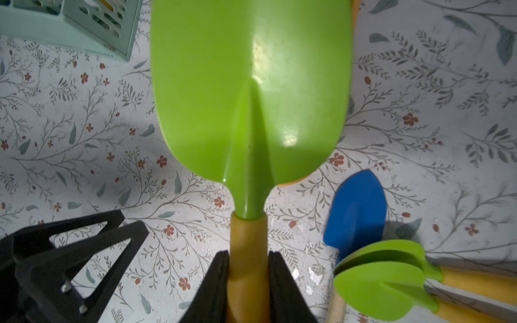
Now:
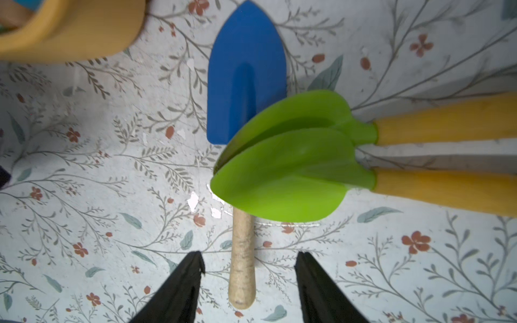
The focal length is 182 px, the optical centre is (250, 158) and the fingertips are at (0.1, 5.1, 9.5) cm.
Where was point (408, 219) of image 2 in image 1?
out of view
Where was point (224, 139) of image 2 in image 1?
[335, 244]
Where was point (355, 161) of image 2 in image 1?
[423, 287]
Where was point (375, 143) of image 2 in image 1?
[439, 281]
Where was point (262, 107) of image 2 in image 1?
[366, 232]
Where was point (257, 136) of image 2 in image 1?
[367, 253]
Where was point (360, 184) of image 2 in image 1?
[426, 305]
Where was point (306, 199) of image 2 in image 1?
[384, 303]
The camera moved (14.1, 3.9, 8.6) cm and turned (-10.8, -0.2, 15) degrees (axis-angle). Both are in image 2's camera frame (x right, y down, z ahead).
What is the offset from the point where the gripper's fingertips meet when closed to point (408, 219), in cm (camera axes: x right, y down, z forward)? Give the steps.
Same point in image 1: out of view, so can't triangulate
Depth ≈ 14.5 cm
Right of the camera ≈ 12.7 cm
Down from the camera ≈ 4.6 cm
Offset = (right, down, depth) - fingertips = (12.7, 4.6, 14.5) - (0.1, 5.1, 9.5) = (12.6, -0.5, 5.0) cm
Between the fingers? no
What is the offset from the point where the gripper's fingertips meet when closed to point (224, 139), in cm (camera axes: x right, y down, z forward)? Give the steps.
Same point in image 1: (335, 244)
Lens distortion: small
Without the rotation = (335, 244) rotated by (10.8, 0.2, -15) degrees = (345, 183)
Disparity in x = 345 - 224 = 121 px
Pixels from centre = 345 - 250 = 95 px
Depth = (focal length · move right - pixels from centre · move ahead) / disparity = (182 · 14.1 - 95 · 8.6) / 121 = (2566.2 - 817) / 121 = 1749.2 / 121 = 14.5 cm
Right of the camera = (x - centre x) · depth / focal length = (224 - 250) · 14.5 / 182 = -2.1 cm
Down from the camera = (y - centre y) · depth / focal length = (139 - 158) · 14.5 / 182 = -1.5 cm
Offset = (right, down, depth) - fingertips = (-2.1, -1.5, 14.5) - (0.1, 5.1, 9.5) = (-2.2, -6.6, 5.0) cm
Between the fingers? no
